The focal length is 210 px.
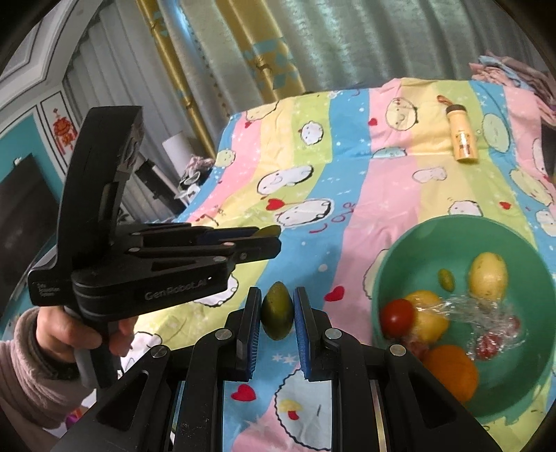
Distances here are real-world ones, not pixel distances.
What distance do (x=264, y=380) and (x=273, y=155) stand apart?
59.2 cm

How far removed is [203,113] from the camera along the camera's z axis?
3.187 feet

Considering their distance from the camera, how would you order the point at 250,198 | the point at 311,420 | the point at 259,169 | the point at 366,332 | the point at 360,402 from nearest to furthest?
1. the point at 360,402
2. the point at 311,420
3. the point at 366,332
4. the point at 250,198
5. the point at 259,169

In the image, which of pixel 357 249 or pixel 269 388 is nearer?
pixel 269 388

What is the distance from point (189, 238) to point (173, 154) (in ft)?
3.752

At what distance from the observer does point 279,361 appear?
0.196 m

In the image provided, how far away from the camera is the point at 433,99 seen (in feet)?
1.120

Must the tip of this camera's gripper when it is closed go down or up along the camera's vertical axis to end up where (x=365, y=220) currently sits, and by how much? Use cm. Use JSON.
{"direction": "up", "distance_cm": 6.2}

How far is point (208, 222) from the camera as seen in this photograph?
1.635 ft

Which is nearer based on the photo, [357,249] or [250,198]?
[357,249]

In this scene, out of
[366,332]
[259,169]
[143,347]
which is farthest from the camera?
[259,169]

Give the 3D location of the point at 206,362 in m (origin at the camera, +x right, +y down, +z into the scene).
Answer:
(-0.023, 0.041, 0.061)

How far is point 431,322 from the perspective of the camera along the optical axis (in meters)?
0.127

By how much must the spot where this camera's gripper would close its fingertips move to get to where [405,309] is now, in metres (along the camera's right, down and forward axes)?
(0.095, 0.016, 0.005)

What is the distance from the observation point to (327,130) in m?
0.526

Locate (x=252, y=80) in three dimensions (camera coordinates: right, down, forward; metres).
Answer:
(-0.119, -0.769, 0.838)

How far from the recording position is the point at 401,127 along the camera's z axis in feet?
1.351

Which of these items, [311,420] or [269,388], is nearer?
[311,420]

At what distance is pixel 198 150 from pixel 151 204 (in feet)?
2.812

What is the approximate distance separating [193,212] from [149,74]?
1.173 metres

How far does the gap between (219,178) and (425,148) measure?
0.609 metres

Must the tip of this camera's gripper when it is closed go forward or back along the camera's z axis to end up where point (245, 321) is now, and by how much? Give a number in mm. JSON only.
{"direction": "back", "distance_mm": 42}

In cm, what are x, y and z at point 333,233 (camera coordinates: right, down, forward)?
(7.7, -0.7, 28.8)

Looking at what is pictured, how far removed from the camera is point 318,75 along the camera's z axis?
728 mm

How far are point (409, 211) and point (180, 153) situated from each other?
45.77 inches

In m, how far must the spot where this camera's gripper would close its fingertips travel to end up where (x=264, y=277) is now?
0.126

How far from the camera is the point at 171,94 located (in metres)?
0.975
